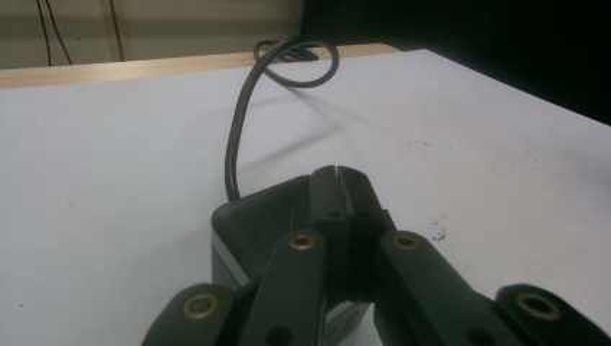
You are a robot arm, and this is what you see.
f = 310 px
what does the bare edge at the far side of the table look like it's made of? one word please wood
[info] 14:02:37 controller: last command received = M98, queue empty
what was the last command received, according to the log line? the last command received was M98.
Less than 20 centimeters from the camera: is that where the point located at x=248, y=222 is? yes
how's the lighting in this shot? it's fairly dim and flat, with the far right corner almost black.
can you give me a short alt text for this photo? a black gripper reaches over a dark boxy object with a cord on a white tabletop.
